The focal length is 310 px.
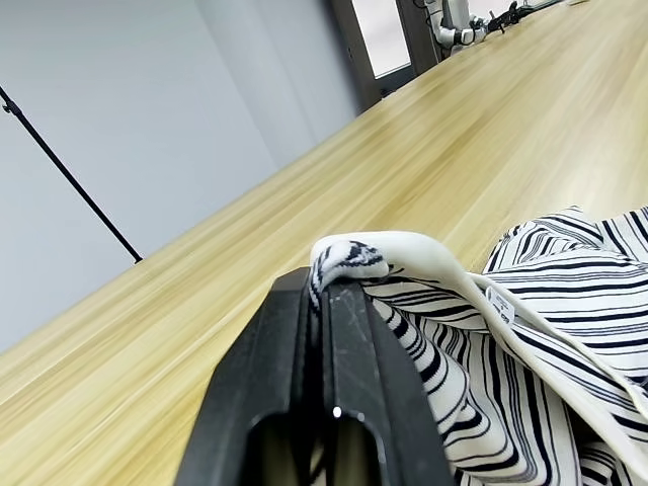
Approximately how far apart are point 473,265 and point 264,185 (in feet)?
2.519

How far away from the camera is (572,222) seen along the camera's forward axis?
10.06 inches

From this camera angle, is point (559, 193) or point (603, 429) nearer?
point (603, 429)

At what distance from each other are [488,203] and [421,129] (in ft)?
1.449

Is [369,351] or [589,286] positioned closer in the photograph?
[369,351]

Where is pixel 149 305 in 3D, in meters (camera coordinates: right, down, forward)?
(-0.324, 0.081, 0.561)

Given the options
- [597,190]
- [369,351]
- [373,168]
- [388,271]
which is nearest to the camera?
[369,351]

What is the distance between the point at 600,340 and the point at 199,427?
0.215 m

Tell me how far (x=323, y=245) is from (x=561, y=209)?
1.148ft

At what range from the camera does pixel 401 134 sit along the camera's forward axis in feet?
2.584

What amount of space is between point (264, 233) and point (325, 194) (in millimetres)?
154

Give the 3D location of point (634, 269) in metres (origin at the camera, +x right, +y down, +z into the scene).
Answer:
(0.201, 0.006, 0.199)

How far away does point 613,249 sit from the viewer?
222mm

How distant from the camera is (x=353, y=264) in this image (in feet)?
0.258

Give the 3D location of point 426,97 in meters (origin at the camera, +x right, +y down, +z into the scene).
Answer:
(0.331, -0.540, 1.017)

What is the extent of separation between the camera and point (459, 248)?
0.335 m

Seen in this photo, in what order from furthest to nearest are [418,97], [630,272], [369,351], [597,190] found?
[418,97] > [597,190] > [630,272] > [369,351]

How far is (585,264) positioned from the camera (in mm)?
212

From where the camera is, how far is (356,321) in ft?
0.216

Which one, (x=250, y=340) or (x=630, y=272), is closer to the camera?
(x=250, y=340)

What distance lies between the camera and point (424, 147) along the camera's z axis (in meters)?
0.636

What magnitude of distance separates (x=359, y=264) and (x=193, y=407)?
0.300m

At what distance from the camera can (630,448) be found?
131mm
